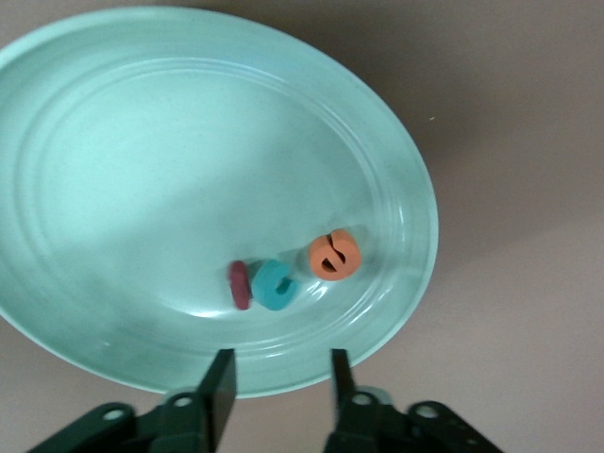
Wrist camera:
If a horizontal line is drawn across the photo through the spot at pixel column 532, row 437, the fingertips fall above it.
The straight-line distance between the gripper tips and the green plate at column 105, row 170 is 4.5 in.
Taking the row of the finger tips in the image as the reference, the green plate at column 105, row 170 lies above it.
